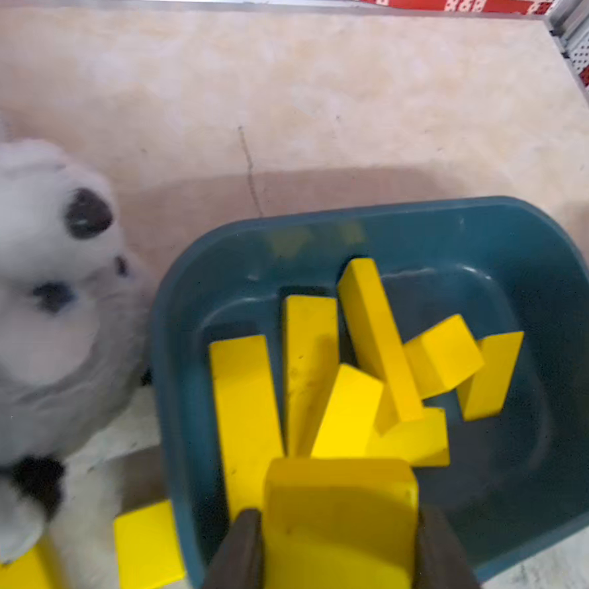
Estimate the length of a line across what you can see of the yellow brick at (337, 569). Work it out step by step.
Physical size ≈ 2.6 cm
Endpoints: (264, 569), (413, 571)
Apparent size = sqrt((413 - 264)^2 + (571 - 569)^2) = 149 px
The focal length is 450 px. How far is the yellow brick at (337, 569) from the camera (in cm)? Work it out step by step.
Distance = focal length * physical size / apparent size = 450 * 2.6 / 149 = 7.9 cm
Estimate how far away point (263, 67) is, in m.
0.33
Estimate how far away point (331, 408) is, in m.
0.21
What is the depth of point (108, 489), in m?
0.21
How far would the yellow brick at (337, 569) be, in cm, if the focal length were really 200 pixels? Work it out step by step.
Distance = focal length * physical size / apparent size = 200 * 2.6 / 149 = 3.5 cm
